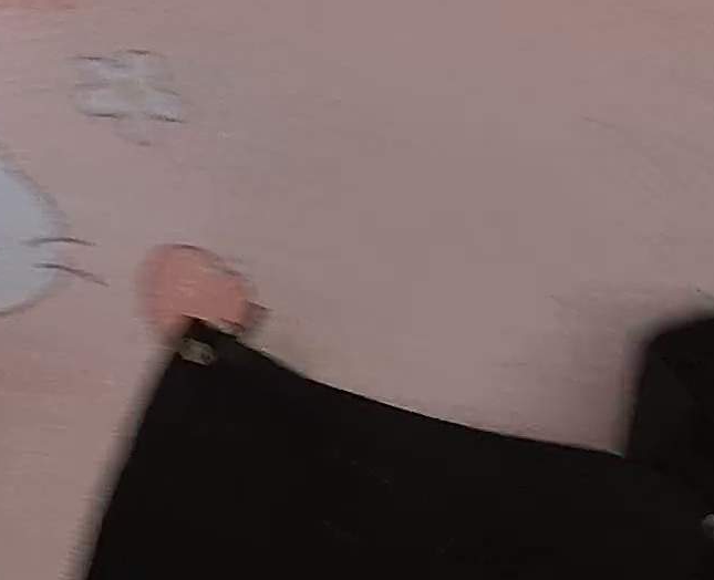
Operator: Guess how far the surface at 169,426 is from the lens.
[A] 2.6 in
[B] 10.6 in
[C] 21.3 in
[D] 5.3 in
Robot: B
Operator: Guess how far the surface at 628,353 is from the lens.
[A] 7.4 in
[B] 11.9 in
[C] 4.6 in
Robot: B
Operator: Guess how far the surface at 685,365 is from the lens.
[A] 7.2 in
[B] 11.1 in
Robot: B
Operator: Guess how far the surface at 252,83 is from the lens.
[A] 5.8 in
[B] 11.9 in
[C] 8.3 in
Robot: B
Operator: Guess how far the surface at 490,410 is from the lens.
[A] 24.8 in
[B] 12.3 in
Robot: B
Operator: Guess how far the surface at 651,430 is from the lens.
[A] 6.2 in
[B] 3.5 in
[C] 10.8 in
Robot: C
